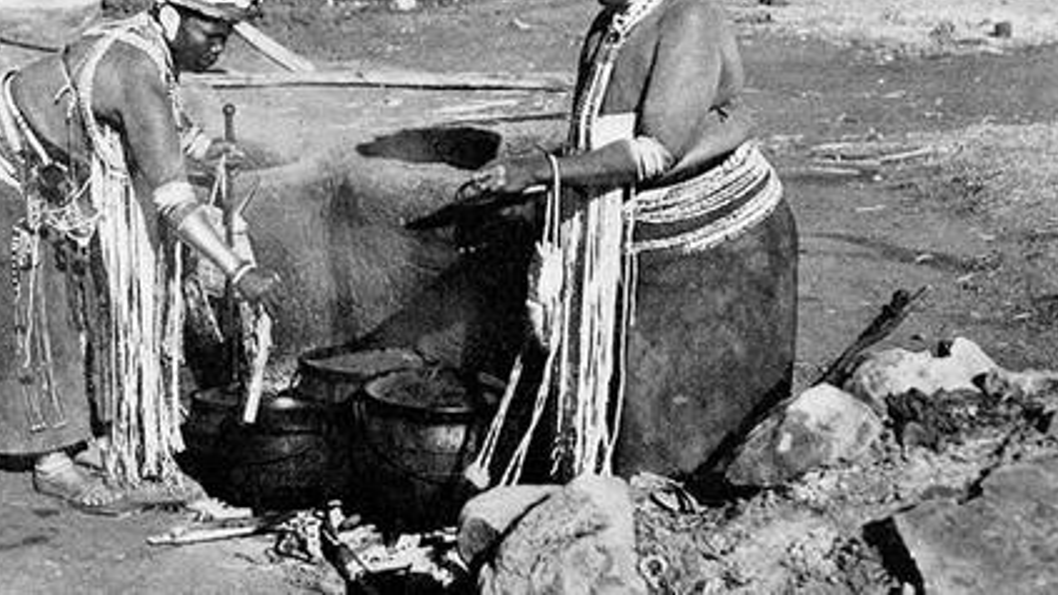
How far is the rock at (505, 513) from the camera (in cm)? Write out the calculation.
Edges: (469, 564), (558, 484)
Real size: about 28.1 cm
Size in the image = sqrt((558 - 469)^2 + (564 - 484)^2) = 120 px
Focal length: about 1750 px
Distance from the camera = focal length * real size / size in the image = 1750 * 28.1 / 120 = 409.8 cm
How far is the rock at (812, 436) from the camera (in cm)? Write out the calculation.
Edges: (724, 476), (878, 416)
Real size: about 38.4 cm
Size in the image = sqrt((878 - 724)^2 + (476 - 416)^2) = 165 px
Distance from the camera = focal length * real size / size in the image = 1750 * 38.4 / 165 = 407.3 cm
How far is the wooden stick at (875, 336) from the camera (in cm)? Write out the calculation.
Edges: (919, 287), (830, 384)
Real size: about 34.8 cm
Size in the image = sqrt((919 - 830)^2 + (384 - 287)^2) = 132 px
Distance from the camera = focal length * real size / size in the image = 1750 * 34.8 / 132 = 461.4 cm
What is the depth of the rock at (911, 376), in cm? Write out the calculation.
Edges: (847, 390), (989, 355)
Real size: about 35.9 cm
Size in the image = sqrt((989 - 847)^2 + (390 - 355)^2) = 146 px
Distance from the camera = focal length * real size / size in the image = 1750 * 35.9 / 146 = 430.3 cm
